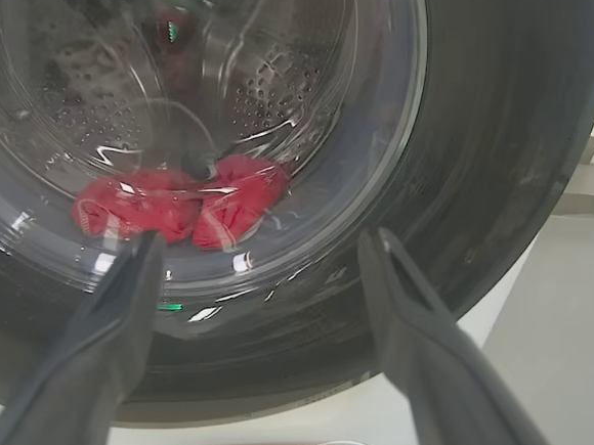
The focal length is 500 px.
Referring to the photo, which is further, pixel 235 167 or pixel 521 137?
pixel 235 167

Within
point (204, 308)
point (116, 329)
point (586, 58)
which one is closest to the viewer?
point (116, 329)

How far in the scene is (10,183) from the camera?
0.342 metres

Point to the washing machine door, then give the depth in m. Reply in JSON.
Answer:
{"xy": [506, 62], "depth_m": 0.289}

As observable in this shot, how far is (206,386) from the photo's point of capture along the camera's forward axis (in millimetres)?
365

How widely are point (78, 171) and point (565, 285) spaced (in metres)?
1.170

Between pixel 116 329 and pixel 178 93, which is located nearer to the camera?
pixel 116 329

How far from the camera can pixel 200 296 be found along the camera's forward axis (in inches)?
14.59

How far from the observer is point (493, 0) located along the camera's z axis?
27.1 centimetres

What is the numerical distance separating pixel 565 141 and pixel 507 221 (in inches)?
2.36

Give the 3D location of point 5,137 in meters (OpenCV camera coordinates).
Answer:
(-0.209, -0.060, 0.339)

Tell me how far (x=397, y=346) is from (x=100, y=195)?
1.140 ft

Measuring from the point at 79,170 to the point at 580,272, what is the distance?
125.0 centimetres

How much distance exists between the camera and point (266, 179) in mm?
406

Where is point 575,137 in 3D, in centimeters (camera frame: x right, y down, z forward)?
(16.5, -5.0, 30.5)

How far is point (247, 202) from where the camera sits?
0.403 meters

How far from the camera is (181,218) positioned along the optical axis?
1.304 feet

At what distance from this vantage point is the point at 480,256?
341 mm
